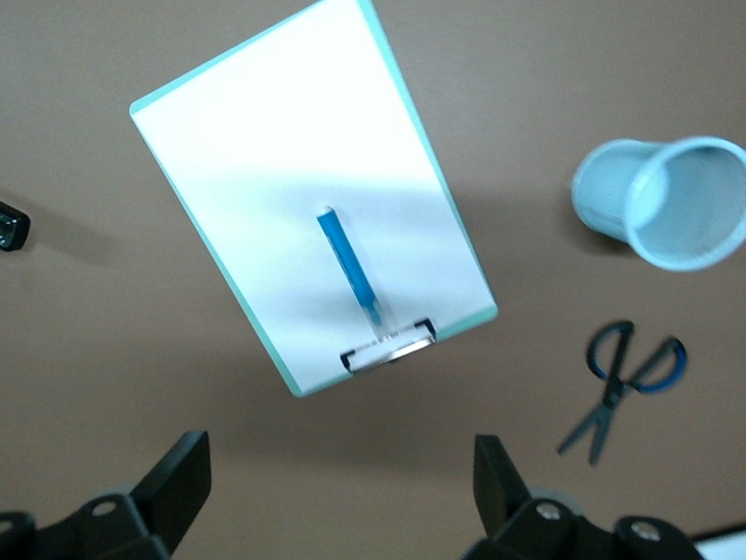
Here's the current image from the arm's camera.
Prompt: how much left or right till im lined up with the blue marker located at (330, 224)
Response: 0.027 meters left

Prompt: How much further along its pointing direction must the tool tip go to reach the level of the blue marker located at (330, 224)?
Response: Approx. 0.244 meters

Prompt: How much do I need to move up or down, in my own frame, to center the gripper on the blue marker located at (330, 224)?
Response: 0.082 meters up

